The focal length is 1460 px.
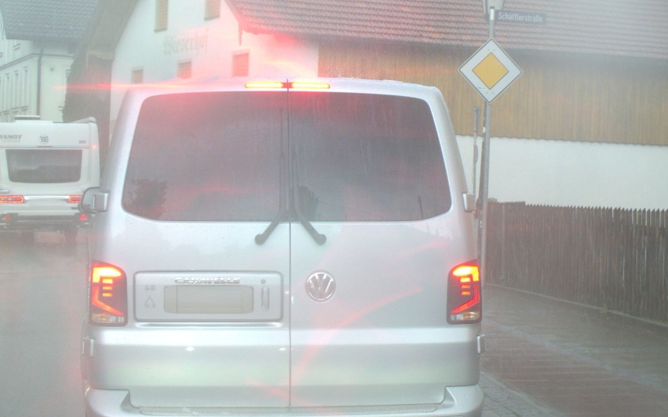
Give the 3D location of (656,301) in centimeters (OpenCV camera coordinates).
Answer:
(302, 87, 1369)

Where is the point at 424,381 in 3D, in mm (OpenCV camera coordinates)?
(392, 749, 6348)

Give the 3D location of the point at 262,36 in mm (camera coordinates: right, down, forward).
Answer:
(-1764, -4224, 36136)

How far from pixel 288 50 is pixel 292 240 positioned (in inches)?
1134

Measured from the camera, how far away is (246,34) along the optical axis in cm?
3723

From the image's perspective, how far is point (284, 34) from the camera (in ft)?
115

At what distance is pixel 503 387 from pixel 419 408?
378mm

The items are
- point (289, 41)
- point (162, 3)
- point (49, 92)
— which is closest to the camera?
point (289, 41)

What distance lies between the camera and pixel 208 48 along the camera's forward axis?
130ft

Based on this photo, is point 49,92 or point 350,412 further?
point 49,92

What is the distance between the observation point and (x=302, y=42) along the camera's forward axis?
34810 millimetres

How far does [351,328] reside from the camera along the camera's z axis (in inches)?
250

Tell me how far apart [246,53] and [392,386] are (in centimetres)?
3121

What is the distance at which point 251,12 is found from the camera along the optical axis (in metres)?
34.3

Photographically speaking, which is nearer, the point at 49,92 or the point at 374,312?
the point at 374,312

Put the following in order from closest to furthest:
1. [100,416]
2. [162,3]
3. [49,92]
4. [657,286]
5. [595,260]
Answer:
[100,416] < [657,286] < [595,260] < [162,3] < [49,92]

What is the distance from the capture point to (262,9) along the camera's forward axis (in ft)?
114

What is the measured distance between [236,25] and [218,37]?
1286 mm

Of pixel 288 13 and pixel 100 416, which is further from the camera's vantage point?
pixel 288 13

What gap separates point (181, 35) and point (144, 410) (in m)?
35.7

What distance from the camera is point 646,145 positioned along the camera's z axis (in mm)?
38312

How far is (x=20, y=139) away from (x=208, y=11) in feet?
36.3

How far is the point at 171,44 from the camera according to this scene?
4212cm
